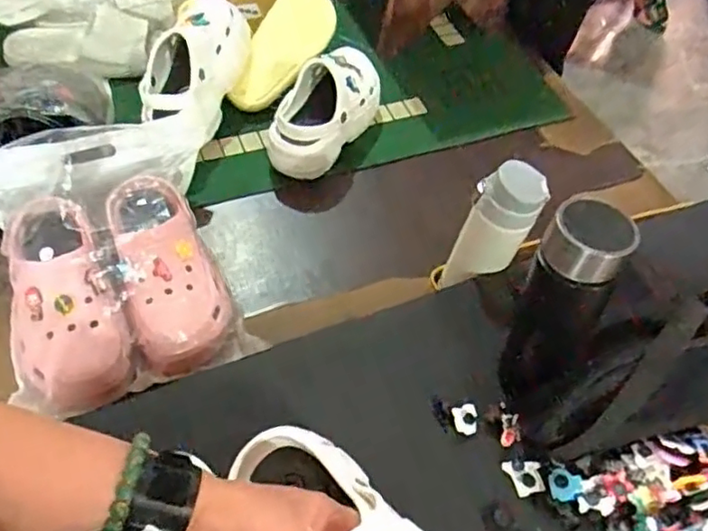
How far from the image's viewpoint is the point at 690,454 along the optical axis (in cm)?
53.8

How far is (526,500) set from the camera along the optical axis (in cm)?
54.4

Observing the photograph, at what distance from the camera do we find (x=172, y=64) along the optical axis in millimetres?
873

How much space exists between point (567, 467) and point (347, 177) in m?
0.498

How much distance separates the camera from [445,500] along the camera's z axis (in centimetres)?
55.8

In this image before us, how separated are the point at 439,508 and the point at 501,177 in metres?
0.318

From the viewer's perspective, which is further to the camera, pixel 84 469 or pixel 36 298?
pixel 36 298

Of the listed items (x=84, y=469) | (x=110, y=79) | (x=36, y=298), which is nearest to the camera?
(x=84, y=469)

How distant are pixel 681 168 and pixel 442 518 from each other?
1679 mm

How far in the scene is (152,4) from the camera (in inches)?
38.85

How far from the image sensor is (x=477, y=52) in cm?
113.1

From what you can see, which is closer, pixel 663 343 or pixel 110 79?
pixel 663 343

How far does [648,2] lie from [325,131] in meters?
1.967

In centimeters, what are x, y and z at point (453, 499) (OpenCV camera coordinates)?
(8.9, 20.9, 55.7)

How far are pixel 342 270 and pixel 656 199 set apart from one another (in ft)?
1.676

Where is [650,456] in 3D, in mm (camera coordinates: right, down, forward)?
(249, 161, 532)

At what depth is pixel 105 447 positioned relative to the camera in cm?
36.3

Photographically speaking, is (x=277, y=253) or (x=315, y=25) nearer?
(x=277, y=253)

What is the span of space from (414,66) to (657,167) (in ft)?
3.633

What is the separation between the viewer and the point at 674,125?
1.911m

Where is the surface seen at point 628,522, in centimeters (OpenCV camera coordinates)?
(23.0, 21.5, 52.8)

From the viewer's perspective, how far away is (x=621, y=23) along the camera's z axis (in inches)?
91.85

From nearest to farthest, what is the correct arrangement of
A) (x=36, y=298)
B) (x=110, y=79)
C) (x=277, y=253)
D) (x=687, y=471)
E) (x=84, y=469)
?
(x=84, y=469), (x=687, y=471), (x=36, y=298), (x=277, y=253), (x=110, y=79)
